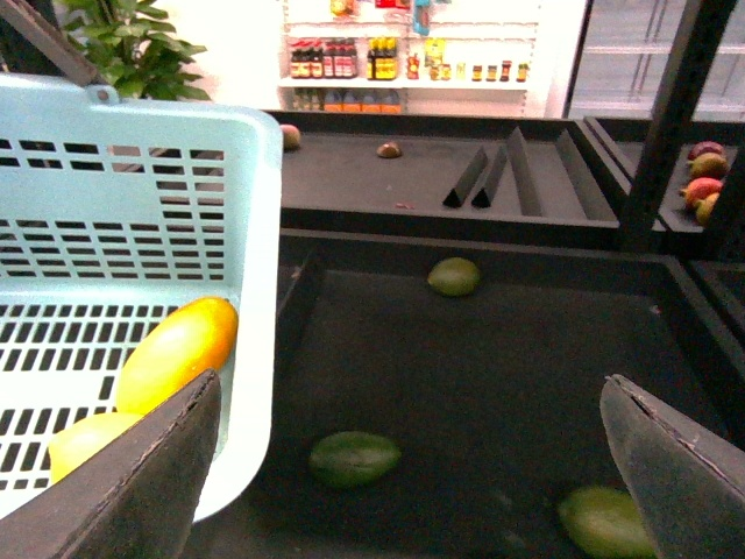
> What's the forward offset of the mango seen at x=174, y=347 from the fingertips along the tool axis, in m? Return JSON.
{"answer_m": 0.200}
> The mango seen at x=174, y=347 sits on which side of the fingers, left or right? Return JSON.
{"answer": "left"}
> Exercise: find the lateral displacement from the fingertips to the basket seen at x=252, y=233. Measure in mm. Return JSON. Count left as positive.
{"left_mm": 82}
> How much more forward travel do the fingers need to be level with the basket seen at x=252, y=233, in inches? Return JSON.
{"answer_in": 7.2}
